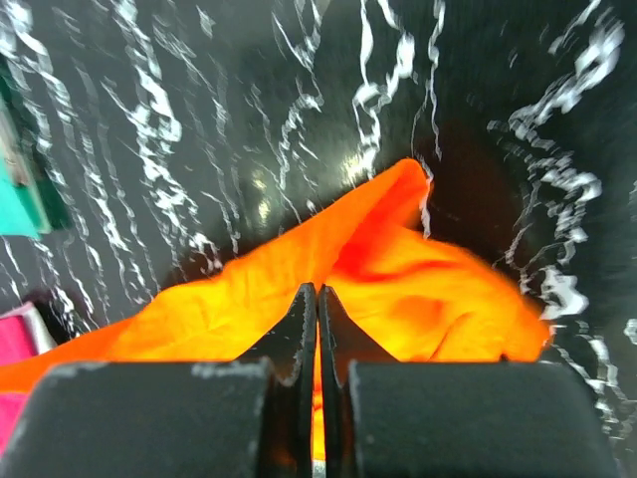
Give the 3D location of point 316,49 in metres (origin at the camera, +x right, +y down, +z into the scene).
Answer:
(-0.005, -0.136, 0.273)

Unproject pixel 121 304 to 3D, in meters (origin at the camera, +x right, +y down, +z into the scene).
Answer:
(-0.258, 0.078, 0.497)

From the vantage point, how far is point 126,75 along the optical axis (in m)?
0.351

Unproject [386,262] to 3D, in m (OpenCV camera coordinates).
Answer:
(0.048, 0.014, 0.295)

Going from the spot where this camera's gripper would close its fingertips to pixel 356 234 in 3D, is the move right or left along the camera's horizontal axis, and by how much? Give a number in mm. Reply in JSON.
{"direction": "right", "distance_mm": 28}

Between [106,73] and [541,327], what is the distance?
0.429 metres

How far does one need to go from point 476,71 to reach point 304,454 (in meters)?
0.242

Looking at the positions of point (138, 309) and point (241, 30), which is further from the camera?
point (138, 309)

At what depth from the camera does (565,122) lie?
0.229 meters

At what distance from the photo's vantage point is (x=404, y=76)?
0.839ft

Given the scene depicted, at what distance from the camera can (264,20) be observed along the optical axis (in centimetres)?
28.0

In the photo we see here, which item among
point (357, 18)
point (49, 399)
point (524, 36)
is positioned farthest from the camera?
point (357, 18)

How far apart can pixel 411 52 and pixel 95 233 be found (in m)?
0.409

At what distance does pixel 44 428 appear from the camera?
3.1 centimetres

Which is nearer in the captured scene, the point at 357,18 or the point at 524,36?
the point at 524,36

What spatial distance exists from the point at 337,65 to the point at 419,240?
13.7 cm

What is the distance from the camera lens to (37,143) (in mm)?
443

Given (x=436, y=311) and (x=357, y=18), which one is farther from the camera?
(x=436, y=311)

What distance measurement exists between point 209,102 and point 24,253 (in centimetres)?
42.3

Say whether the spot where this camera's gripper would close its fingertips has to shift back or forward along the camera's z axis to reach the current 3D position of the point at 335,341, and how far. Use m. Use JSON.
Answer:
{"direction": "back", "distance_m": 0.058}

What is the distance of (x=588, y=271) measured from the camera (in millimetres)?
255

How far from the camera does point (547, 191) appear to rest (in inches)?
9.71

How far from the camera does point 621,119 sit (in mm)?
217

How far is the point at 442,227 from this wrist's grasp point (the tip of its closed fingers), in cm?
16.5

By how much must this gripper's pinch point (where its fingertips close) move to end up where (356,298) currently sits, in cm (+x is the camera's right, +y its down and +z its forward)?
(2.9, 2.4, 15.7)

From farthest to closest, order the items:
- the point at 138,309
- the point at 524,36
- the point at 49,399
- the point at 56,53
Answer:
1. the point at 138,309
2. the point at 56,53
3. the point at 524,36
4. the point at 49,399
